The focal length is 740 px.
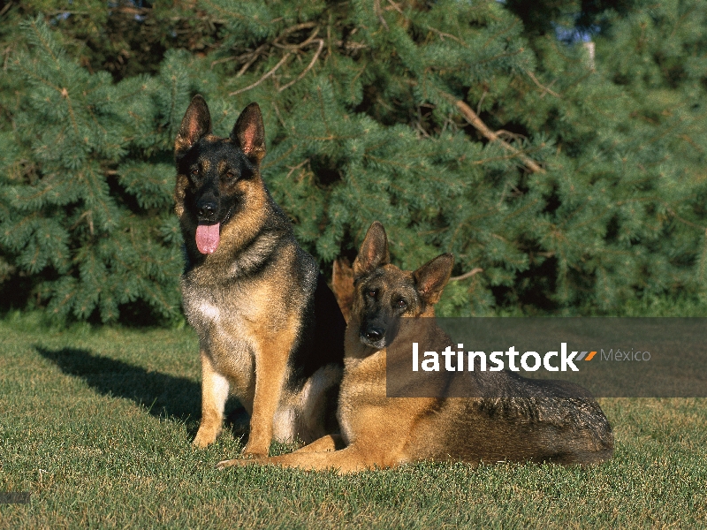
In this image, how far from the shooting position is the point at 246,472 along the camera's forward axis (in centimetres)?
436

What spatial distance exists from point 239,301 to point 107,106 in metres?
4.46

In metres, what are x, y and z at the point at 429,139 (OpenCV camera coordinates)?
(1.00, -1.68, 9.90)

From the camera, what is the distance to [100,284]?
9.34 meters

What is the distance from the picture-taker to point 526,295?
1236 centimetres

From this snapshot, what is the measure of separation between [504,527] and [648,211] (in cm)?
831

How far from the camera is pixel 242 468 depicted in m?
4.41

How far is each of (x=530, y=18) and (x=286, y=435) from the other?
8308 mm

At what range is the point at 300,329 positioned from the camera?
5149 mm

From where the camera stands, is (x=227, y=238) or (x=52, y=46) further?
(x=52, y=46)

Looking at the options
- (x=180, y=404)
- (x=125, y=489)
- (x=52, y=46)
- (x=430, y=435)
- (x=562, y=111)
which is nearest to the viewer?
(x=125, y=489)

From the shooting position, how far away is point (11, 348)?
29.8 ft

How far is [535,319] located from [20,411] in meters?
8.25

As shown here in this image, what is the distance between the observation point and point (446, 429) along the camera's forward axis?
4696mm

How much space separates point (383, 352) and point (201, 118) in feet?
6.95

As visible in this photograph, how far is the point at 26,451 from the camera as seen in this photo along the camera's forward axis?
15.1ft

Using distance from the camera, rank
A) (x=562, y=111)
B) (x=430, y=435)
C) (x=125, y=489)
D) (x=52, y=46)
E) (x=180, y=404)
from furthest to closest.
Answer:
(x=562, y=111), (x=52, y=46), (x=180, y=404), (x=430, y=435), (x=125, y=489)

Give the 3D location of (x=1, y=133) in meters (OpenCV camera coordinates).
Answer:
(-4.56, -1.70, 9.59)

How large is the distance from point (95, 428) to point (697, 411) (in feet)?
17.7

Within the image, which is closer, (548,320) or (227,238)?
(227,238)

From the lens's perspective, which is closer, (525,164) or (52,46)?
(52,46)

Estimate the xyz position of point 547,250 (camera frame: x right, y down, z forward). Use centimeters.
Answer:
(292, -22, 1122)

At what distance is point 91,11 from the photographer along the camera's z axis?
10.6 m
